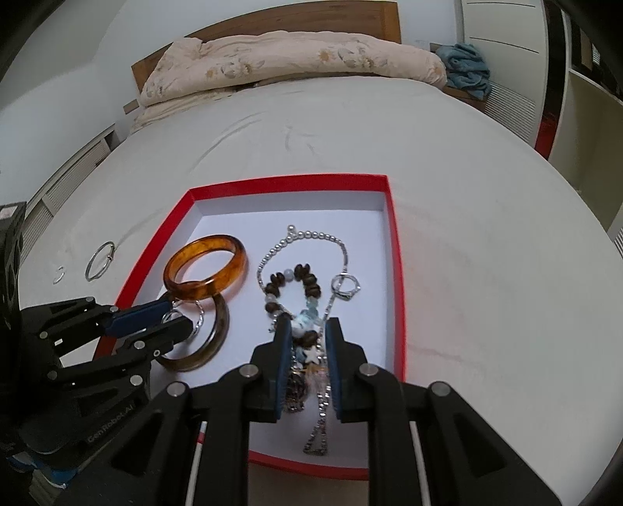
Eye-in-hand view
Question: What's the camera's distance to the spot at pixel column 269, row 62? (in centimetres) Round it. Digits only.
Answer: 79

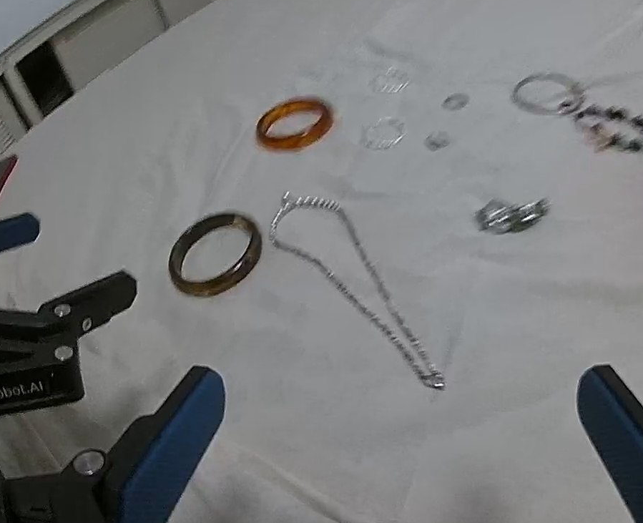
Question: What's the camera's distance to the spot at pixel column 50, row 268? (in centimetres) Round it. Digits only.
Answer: 38

